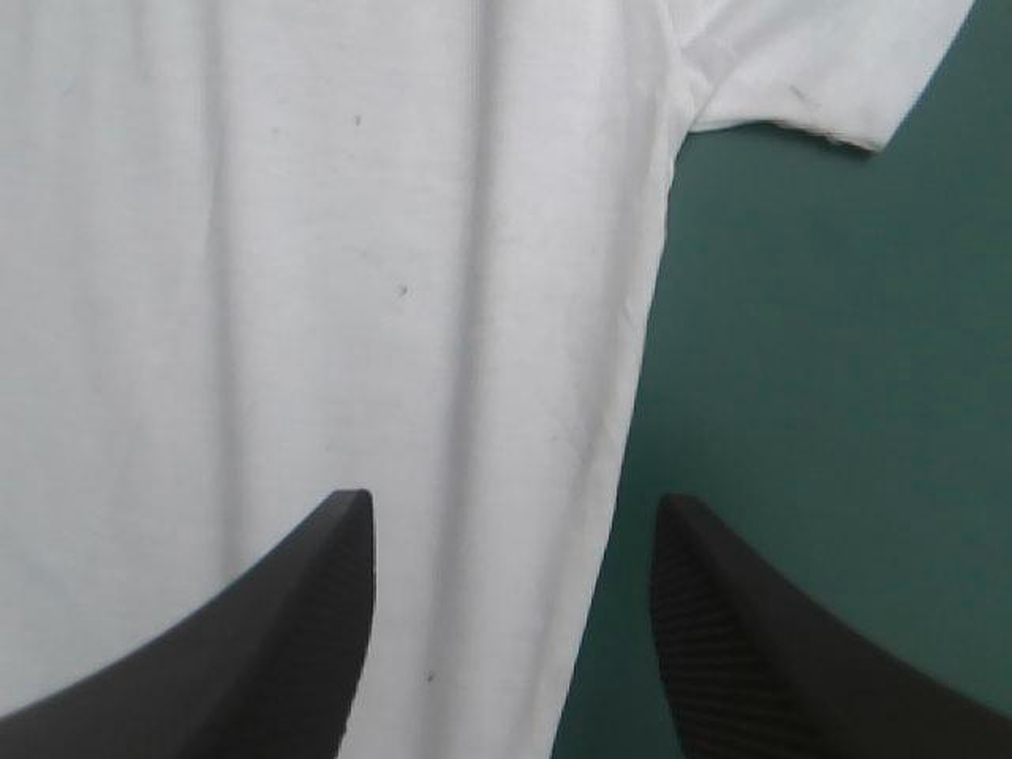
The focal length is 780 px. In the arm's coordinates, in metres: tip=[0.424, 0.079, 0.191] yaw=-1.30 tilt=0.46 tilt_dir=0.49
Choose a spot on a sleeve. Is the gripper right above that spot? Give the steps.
Sleeve: pixel (807, 81)
Where the gripper would land: (544, 485)
Error right in the picture ≈ 0.075 m
Error up in the picture ≈ 0.120 m
Picture right, in the arm's axes = (cos(yaw), sin(yaw)) = (cos(-1.30), sin(-1.30)) = (0.267, -0.964)
Picture up, in the arm's axes = (-sin(yaw), cos(yaw)) = (0.964, 0.267)
Move = error right * picture right + error up * picture up = 0.075 * (0.267, -0.964) + 0.120 * (0.964, 0.267) = (0.136, -0.040) m
Target = tip + move = (0.424, 0.079) + (0.136, -0.040) = (0.560, 0.039) m
Length of the move = sqrt(0.136^2 + (-0.040)^2) = 0.142 m
Lined up (within 0.02 m)? 0.142 >= 0.02, so no
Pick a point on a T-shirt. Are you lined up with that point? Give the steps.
T-shirt: pixel (286, 236)
Where the gripper would land: (544, 485)
Error right in the picture ≈ -0.081 m
Error up in the picture ≈ 0.072 m
Picture right, in the arm's axes = (cos(yaw), sin(yaw)) = (cos(-1.30), sin(-1.30)) = (0.267, -0.964)
Picture up, in the arm's axes = (-sin(yaw), cos(yaw)) = (0.964, 0.267)
Move = error right * picture right + error up * picture up = -0.081 * (0.267, -0.964) + 0.072 * (0.964, 0.267) = (0.048, 0.097) m
Target = tip + move = (0.424, 0.079) + (0.048, 0.097) = (0.472, 0.176) m
Length of the move = sqrt(0.048^2 + 0.097^2) = 0.108 m
Lined up (within 0.02 m)? 0.108 >= 0.02, so no
